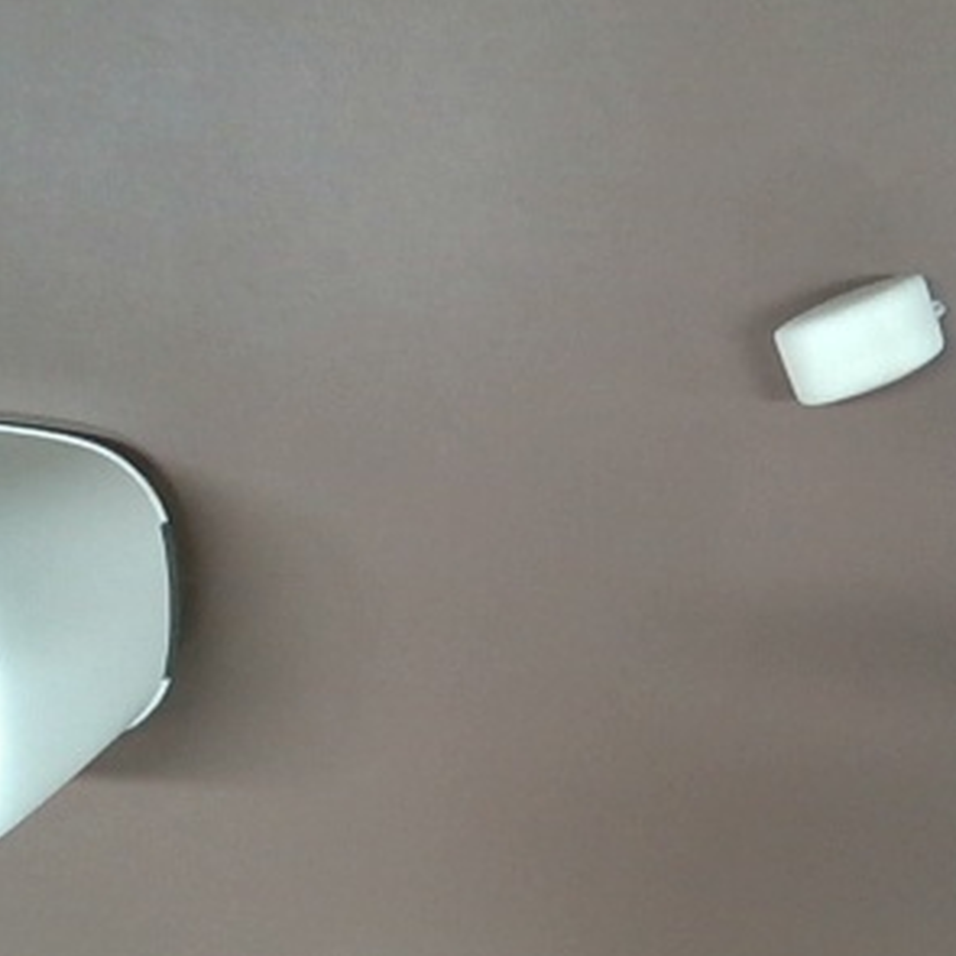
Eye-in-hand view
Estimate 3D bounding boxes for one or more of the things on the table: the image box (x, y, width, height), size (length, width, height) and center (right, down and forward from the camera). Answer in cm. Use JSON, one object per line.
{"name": "white round object", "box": [775, 275, 168, 130], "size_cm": [6.4, 3.7, 3.4], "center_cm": [15.3, -5.7, 49.9]}

